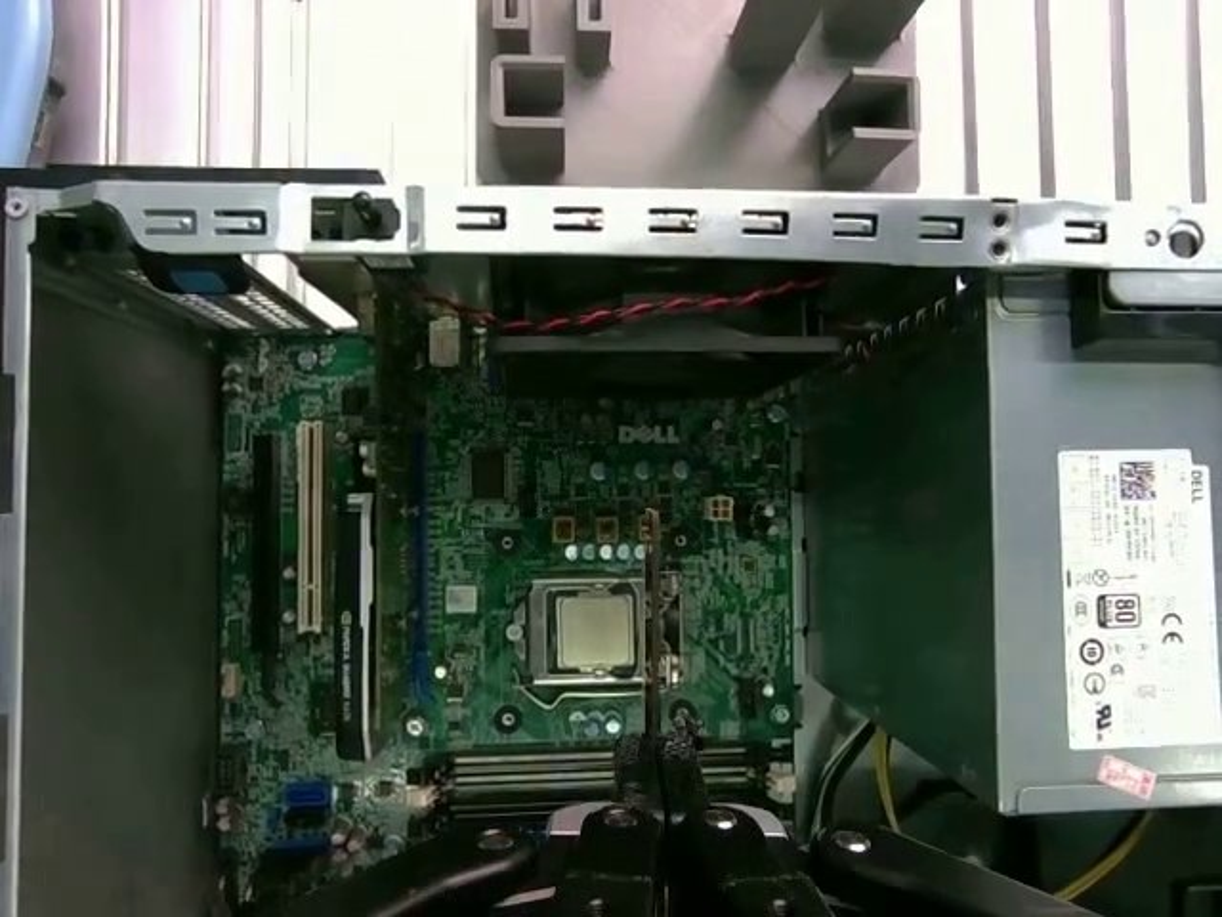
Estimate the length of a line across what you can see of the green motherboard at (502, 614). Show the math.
True span ≈ 24.4 cm
Edge pixels: (224, 612), (793, 618)
Span in pixels = √((793 − 224)² + (618 − 612)²) = 569 px
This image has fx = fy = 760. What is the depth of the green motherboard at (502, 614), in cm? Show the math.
Distance from the camera = focal length × true span / span in pixels = 760 × 24.4 / 569 = 32.6 cm
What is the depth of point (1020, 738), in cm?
19.4
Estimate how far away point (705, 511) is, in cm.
33.4
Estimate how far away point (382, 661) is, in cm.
25.1
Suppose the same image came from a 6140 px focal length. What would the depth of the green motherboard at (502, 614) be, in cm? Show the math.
Distance from the camera = focal length × true span / span in pixels = 6140 × 24.4 / 569 = 263.3 cm
